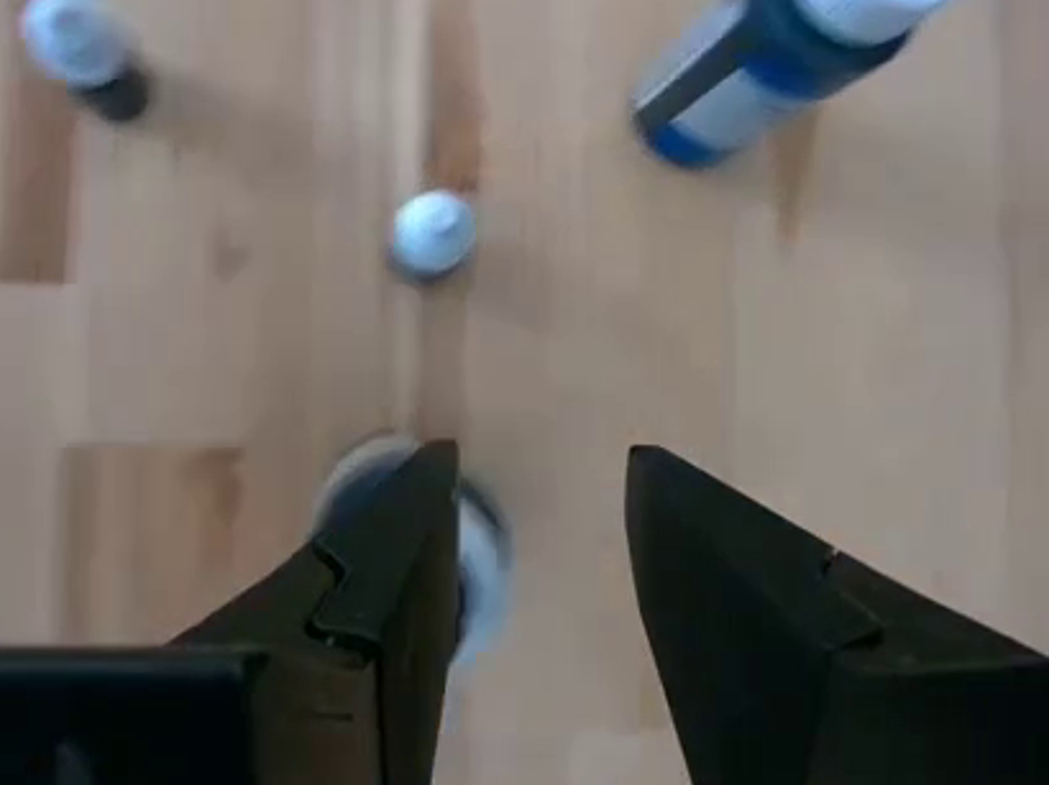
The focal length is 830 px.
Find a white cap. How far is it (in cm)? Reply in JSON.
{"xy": [70, 29], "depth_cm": 17.2}
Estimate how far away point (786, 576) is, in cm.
7.1
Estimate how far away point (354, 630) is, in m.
0.061
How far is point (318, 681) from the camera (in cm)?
4.1
